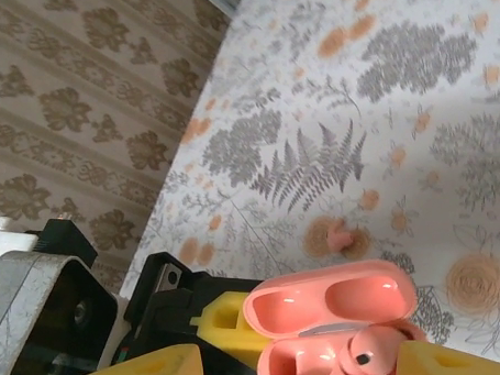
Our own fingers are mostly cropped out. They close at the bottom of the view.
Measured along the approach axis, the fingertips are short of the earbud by 28 millimetres.
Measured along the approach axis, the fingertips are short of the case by 47 millimetres.
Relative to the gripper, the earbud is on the right.
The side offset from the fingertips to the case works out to 5 millimetres to the right.
